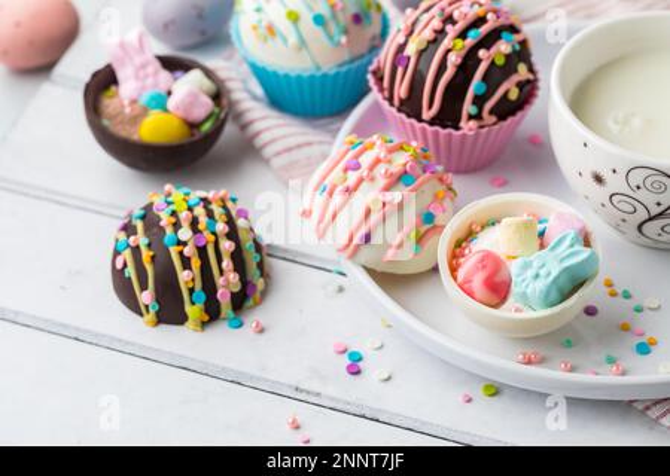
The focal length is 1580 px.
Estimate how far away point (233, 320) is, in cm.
65.3
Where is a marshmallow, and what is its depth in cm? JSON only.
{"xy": [553, 272], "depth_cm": 60.3}
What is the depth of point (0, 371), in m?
0.638
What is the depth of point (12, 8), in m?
0.772
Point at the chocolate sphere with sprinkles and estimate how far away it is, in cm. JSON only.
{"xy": [188, 259], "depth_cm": 64.2}
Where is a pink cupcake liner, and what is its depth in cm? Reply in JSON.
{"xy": [456, 140], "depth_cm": 67.5}
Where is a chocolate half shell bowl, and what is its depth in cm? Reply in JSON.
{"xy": [145, 149], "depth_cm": 69.5}
